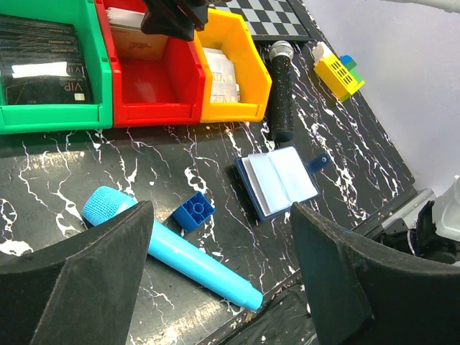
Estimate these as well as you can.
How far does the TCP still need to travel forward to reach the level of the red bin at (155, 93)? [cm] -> 28.1 cm
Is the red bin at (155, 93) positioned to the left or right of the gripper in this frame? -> left
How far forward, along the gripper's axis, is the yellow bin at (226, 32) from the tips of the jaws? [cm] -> 41.6 cm
